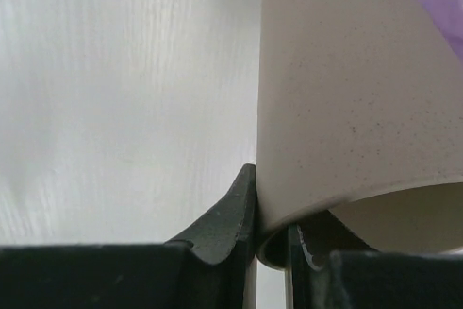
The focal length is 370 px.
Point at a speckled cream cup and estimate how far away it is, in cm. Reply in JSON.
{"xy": [376, 126], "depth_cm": 8.7}
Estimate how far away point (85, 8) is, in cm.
18.0
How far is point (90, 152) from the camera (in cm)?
23.1
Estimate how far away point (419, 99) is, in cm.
9.2
